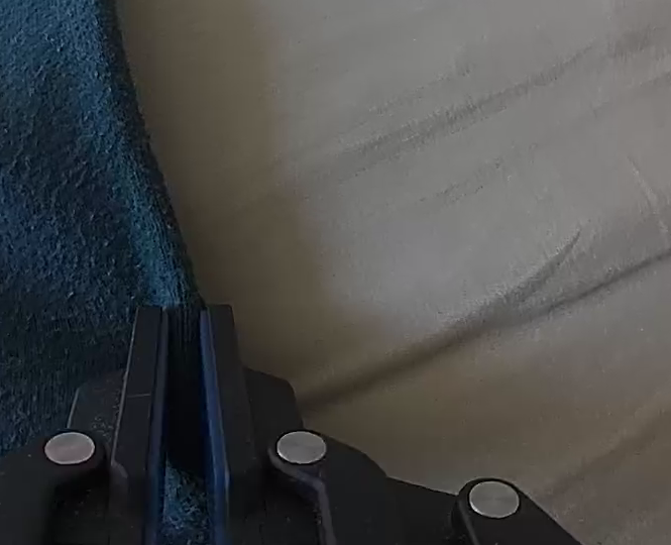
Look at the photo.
Measure the straight-line distance from the spot at (177, 1) to the spot at (586, 209). Answer in cm. Leave out the unit. -> 14
the spot at (216, 358) further from lens than the spot at (586, 209) -> No
Depth reading at the spot at (177, 1) (cm)? Leave out the unit. -> 19
does the spot at (145, 492) sit closer to the lens than the spot at (345, 37) does -> Yes
